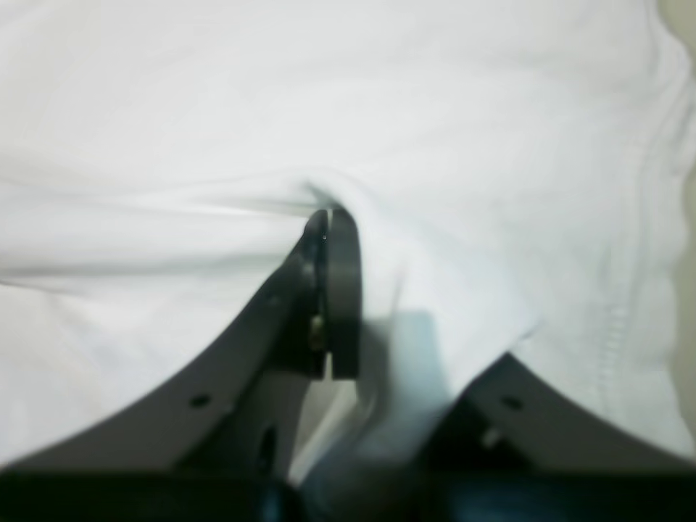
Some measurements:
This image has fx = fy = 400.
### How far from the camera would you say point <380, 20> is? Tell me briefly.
About 17 cm from the camera.

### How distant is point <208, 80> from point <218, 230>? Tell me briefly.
Straight line: 7 cm.

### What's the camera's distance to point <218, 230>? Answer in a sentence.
It's about 15 cm away.

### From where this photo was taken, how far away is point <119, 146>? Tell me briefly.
Somewhere near 16 cm.

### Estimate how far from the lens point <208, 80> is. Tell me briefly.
Approximately 17 cm.

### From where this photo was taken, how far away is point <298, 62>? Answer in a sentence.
It's roughly 17 cm from the lens.

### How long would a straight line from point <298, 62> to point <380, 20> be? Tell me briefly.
approx 4 cm

